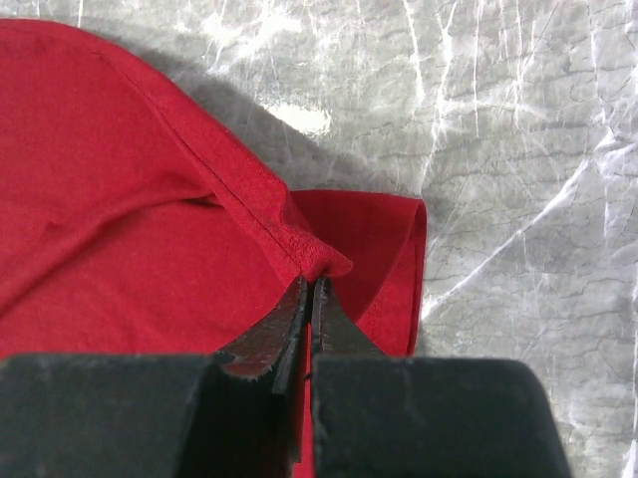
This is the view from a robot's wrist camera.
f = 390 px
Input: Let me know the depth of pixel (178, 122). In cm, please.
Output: approx. 20.5 cm
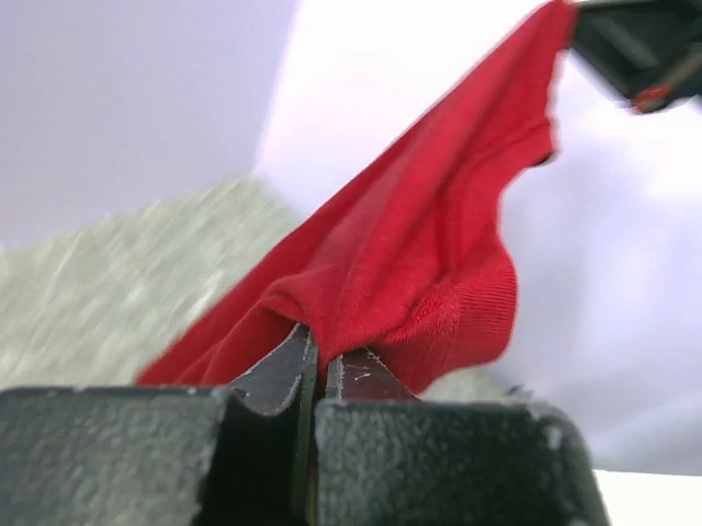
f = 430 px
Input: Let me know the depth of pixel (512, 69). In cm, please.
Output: approx. 22.5 cm
